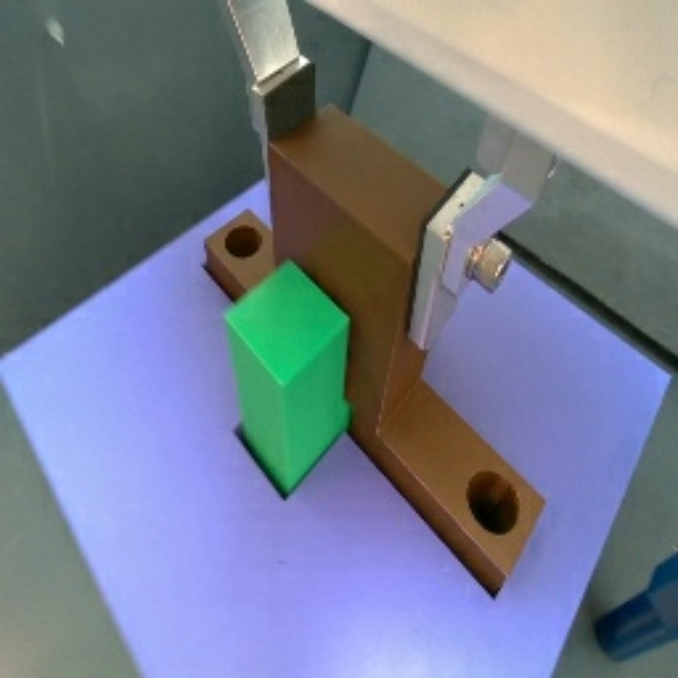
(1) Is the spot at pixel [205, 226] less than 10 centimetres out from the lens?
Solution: No
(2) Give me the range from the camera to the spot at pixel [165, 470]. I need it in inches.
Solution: I'd say 6.5 inches.
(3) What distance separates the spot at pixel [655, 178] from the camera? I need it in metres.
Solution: About 0.060 metres.
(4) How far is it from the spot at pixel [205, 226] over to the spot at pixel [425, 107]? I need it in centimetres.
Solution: Somewhere around 21.9 centimetres.
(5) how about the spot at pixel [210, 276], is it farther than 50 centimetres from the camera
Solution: No
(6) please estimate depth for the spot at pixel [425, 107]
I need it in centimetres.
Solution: 35.7 centimetres.
